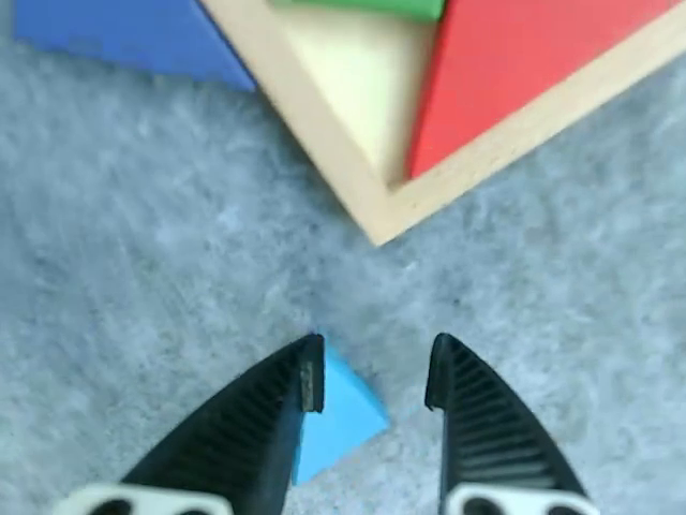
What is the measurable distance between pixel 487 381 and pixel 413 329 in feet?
0.105

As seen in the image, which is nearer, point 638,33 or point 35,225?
point 638,33

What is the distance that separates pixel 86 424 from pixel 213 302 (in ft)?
0.185

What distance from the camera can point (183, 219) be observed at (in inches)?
4.70

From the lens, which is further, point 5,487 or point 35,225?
point 5,487

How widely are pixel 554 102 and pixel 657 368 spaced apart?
8.5 centimetres

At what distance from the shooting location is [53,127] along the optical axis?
111mm

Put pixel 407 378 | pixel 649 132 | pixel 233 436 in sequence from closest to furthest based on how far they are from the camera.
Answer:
pixel 233 436 → pixel 649 132 → pixel 407 378

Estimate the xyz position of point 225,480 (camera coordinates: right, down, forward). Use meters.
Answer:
(-0.021, 0.036, 0.079)

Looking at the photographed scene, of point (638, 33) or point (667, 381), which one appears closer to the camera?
point (638, 33)

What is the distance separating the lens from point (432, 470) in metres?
0.150

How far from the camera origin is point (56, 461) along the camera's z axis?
0.477 feet

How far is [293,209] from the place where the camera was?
0.119 metres

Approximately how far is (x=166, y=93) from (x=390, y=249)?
6.4cm

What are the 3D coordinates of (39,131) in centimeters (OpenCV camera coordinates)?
(-7.2, -2.9, 11.1)

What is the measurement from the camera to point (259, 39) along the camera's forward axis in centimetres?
9.7

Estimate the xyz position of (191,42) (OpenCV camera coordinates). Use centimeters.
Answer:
(-3.3, -4.3, 9.7)

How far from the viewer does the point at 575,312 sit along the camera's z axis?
0.131 meters

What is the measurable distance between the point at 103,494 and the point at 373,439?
0.287 feet

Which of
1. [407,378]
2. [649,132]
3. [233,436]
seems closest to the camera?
[233,436]

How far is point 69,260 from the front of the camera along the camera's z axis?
0.402 ft

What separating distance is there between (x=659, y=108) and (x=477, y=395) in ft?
0.259

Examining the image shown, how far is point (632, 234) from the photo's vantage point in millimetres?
124
